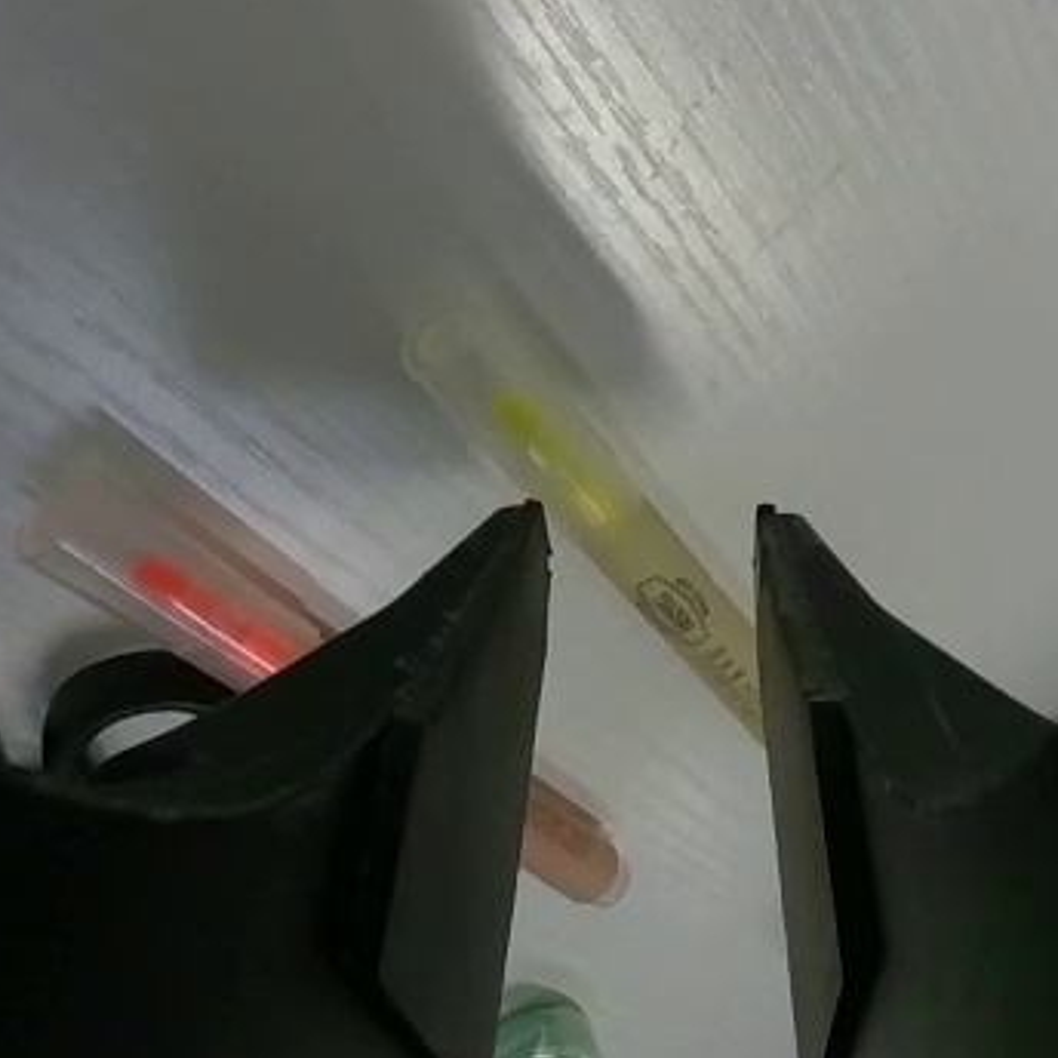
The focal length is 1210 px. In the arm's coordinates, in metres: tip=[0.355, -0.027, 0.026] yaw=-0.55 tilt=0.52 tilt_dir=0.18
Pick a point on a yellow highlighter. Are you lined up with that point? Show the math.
Yellow highlighter: pixel (481, 373)
Spot straight below the gripper: (598, 456)
Error right in the picture: about -0.014 m
Error up in the picture: about 0.016 m
Picture right, in the arm's axes = (cos(yaw), sin(yaw)) = (cos(-0.55), sin(-0.55)) = (0.853, -0.523)
Picture up, in the arm's axes = (-sin(yaw), cos(yaw)) = (0.523, 0.853)
Move = error right * picture right + error up * picture up = -0.014 * (0.853, -0.523) + 0.016 * (0.523, 0.853) = (-0.004, 0.021) m
Goal = tip + move = (0.355, -0.027) + (-0.004, 0.021) = (0.351, -0.006) m
Distance to move = sqrt((-0.004)^2 + 0.021^2) = 0.021 m
Lined up (within 0.02 m)? 0.021 >= 0.02, so no
